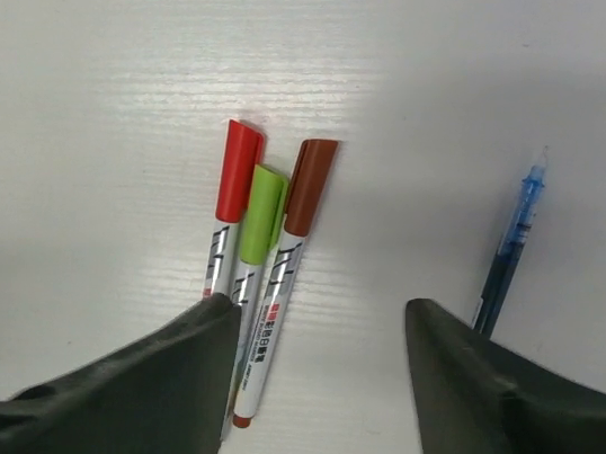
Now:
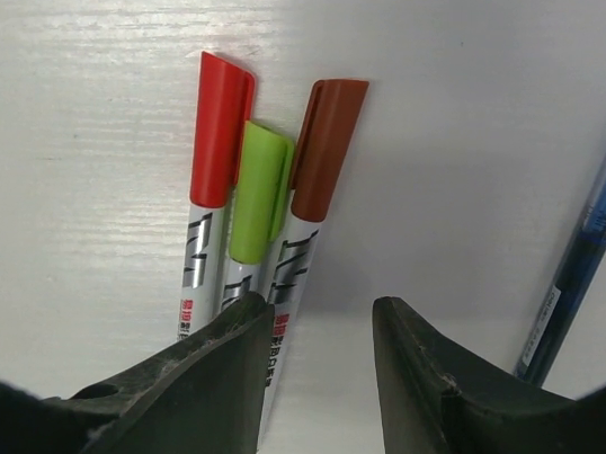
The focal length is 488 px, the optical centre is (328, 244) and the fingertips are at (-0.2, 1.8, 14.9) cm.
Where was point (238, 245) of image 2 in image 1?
[246, 250]
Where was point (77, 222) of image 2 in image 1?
[138, 229]
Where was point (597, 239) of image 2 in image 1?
[507, 260]
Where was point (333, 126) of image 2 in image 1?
[314, 171]
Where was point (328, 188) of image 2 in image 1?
[310, 213]
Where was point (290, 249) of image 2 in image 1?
[282, 255]
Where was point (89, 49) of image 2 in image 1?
[159, 115]
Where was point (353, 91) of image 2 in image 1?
[327, 147]
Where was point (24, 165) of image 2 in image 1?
[108, 189]
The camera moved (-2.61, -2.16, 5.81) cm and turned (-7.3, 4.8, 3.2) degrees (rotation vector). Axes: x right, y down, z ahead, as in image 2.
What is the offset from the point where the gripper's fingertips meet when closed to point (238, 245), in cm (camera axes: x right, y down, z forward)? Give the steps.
Same point in image 1: (246, 250)
Lens distortion: small
Without the rotation = (246, 250) rotated by (7.3, -4.8, -3.2) degrees = (201, 193)
Parallax in y = 193 - 245 = -52 px
Pixels from centre = 193 - 244 = -51 px
Depth = (focal length · move down - pixels from centre · move ahead) / parallax = (488 · (-2.16) - (-51) · 5.81) / (-52) = (-1054.08 - (-296.31)) / (-52) = -757.77 / (-52) = 14.6 cm
Right of the camera = (x - centre x) · depth / focal length = (238 - 328) · 14.6 / 488 = -2.7 cm
Down from the camera = (y - centre y) · depth / focal length = (245 - 244) · 14.6 / 488 = 0.0 cm
Offset = (right, down, depth) - fingertips = (-2.7, 0.0, 14.6) - (-0.2, 1.8, 14.9) = (-2.5, -1.8, -0.3) cm
Would the fingertips close on that exact spot? maybe
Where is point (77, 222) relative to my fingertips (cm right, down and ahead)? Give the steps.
Same point in image 1: (138, 229)
Lens distortion: small
Without the rotation = (138, 229) rotated by (7.3, -4.8, -3.2) degrees = (84, 177)
Parallax in y = 177 - 222 = -45 px
Pixels from centre = 177 - 244 = -67 px
Depth = (focal length · move down - pixels from centre · move ahead) / parallax = (488 · (-2.16) - (-67) · 5.81) / (-45) = (-1054.08 - (-389.27)) / (-45) = -664.81 / (-45) = 14.8 cm
Right of the camera = (x - centre x) · depth / focal length = (77 - 328) · 14.8 / 488 = -7.6 cm
Down from the camera = (y - centre y) · depth / focal length = (222 - 244) · 14.8 / 488 = -0.7 cm
Offset = (right, down, depth) - fingertips = (-7.6, -0.7, 14.8) - (-0.2, 1.8, 14.9) = (-7.4, -2.5, -0.1) cm
Would the fingertips close on that exact spot? no
